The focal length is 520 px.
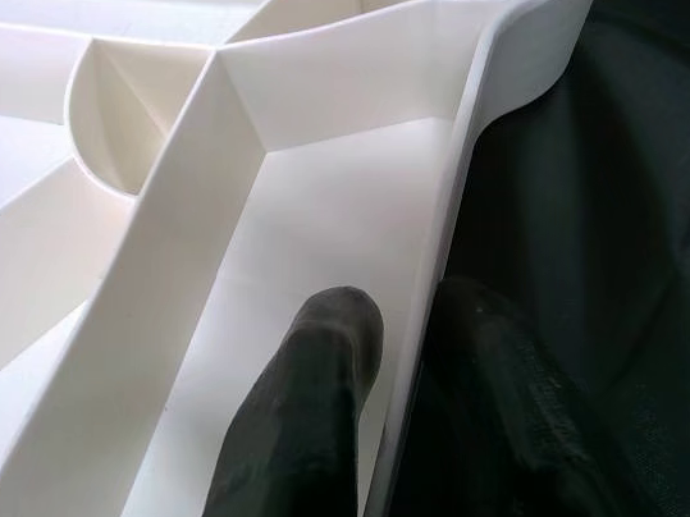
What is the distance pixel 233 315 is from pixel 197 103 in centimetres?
5.6

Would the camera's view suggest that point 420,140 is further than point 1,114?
No

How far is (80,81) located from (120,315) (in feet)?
0.240

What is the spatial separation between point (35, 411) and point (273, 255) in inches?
2.82

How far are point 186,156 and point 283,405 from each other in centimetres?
8.7

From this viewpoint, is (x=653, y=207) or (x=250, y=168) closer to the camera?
(x=653, y=207)

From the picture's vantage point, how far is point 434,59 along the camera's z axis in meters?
0.134

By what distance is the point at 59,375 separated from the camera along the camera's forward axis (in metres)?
0.096

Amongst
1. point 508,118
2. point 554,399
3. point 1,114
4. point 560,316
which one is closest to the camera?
point 554,399

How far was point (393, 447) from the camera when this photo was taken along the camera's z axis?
0.072 metres

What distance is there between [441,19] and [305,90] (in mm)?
42

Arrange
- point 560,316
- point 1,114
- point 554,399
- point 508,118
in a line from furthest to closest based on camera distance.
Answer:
point 1,114
point 508,118
point 560,316
point 554,399

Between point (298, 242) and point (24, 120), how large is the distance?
0.125 m

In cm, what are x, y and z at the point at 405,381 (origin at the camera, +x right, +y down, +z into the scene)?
(0.9, 1.8, 7.6)

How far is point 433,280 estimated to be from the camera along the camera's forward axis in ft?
0.289

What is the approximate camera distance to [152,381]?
0.410ft

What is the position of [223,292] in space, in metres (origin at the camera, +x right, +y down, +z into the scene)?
(-0.034, 0.010, 0.144)

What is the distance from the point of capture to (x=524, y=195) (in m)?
0.136

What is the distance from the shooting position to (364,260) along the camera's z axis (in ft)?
0.454

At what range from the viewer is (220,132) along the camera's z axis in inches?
5.68

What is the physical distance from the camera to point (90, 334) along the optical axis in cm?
10.2

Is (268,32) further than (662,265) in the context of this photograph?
Yes

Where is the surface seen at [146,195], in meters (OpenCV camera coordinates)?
(-0.044, -0.014, 0.116)
